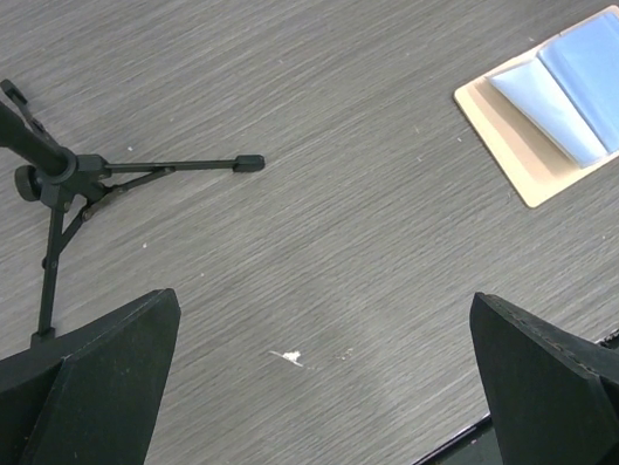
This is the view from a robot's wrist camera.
How far from the camera would you say the spot at 585,390 is (cm)? No need to be exact.
8
Need depth of the spot at 115,236 from the camera. Report lengths in cm. No need to be exact.
36
How far away does the spot at 525,143 sit from the point where this was shot (cm)? No need to be exact.
36
Tell me how far into the scene the spot at 394,368 sits, measured from the camera. Report lengths in cm. No need to be exact.
33
Compare the depth of the spot at 593,418 and the spot at 507,191; which is closer to the camera?
spot at 593,418
